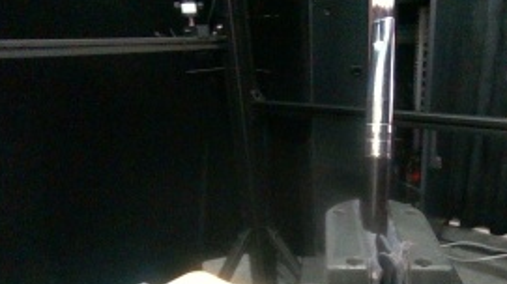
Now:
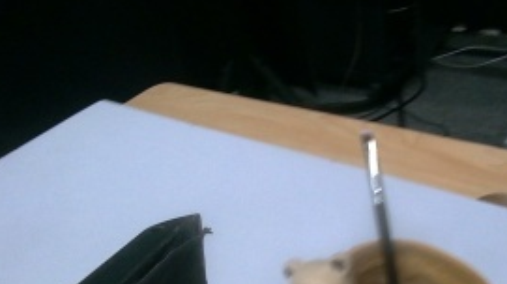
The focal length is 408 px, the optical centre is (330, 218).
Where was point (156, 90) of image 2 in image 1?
[187, 278]
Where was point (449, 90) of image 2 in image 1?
hidden
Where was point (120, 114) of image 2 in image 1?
out of view
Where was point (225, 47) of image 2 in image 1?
[247, 217]
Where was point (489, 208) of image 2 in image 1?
out of view
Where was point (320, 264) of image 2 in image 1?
out of view
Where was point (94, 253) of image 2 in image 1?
out of view
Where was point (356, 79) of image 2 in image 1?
hidden
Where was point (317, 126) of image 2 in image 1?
out of view
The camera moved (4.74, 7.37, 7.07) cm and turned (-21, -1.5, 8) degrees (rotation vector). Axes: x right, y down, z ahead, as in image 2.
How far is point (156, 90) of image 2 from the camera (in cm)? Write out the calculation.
Same point in image 1: (187, 278)
Lens distortion: small
Corrected for the turn = (187, 278) rotated by (21, 1.5, -8) degrees = (197, 146)
Shift in y = 146 - 90 = 56 px
Pixels from centre = 146 - 218 = -72 px
Depth = (focal length * move down - pixels from centre * move ahead) / shift = (408 * 7.37 - (-72) * 7.07) / 56 = (3006.96 - (-509.04)) / 56 = 3516 / 56 = 62.8 cm
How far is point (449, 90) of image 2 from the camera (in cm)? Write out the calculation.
Same point in image 1: hidden, so can't triangulate
Estimated depth: about 170.4 cm
